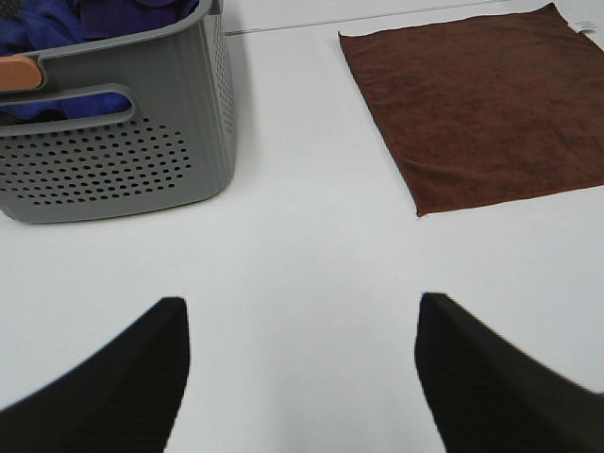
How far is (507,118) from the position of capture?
54.0cm

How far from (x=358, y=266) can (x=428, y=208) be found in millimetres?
99

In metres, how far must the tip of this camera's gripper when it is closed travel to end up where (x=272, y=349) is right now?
0.271

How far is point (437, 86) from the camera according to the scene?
0.585 meters

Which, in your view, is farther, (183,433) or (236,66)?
(236,66)

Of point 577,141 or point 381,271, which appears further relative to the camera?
point 577,141

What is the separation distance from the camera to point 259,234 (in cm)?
45.3

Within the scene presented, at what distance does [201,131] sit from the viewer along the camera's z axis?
1.332 feet

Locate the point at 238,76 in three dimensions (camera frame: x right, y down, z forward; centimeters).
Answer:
(-8.3, -17.2, 62.4)

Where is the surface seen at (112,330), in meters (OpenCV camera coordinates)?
(-0.158, 0.105, 0.395)

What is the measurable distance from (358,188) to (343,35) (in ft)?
0.985

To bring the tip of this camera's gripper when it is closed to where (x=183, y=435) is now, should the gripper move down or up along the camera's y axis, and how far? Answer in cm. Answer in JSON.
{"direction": "down", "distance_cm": 13.4}

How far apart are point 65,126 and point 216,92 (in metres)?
0.121

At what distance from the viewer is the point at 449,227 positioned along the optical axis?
17.59 inches

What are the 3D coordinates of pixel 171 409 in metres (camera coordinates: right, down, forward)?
(-0.029, 0.046, 0.106)

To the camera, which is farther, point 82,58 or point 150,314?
point 82,58

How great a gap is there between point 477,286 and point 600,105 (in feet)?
1.005

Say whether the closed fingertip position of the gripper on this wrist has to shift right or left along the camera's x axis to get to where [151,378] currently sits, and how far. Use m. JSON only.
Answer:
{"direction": "left", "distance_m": 0.030}

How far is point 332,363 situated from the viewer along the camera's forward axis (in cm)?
36.7

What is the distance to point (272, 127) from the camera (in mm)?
554

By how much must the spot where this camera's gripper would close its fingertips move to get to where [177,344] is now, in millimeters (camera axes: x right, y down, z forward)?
(-28, 1, -11)

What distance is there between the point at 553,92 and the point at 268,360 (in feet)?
1.525

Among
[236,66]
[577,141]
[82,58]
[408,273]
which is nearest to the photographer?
[82,58]

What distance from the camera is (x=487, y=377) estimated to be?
8.3 cm

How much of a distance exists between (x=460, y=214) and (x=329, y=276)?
0.479 ft

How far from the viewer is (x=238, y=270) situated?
0.427 meters

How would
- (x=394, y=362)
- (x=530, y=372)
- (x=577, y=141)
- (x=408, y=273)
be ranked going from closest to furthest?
1. (x=530, y=372)
2. (x=394, y=362)
3. (x=408, y=273)
4. (x=577, y=141)
